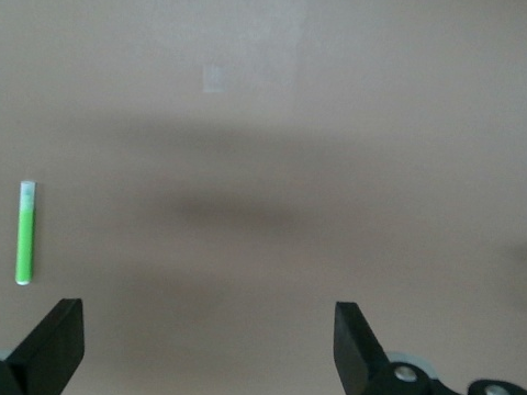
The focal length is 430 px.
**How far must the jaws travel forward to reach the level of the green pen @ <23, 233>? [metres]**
0.348

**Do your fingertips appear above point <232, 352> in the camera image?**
yes

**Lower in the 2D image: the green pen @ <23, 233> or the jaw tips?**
the jaw tips

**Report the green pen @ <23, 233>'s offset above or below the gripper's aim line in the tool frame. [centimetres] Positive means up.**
-7.1

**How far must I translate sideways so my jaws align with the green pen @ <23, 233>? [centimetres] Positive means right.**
-25.2

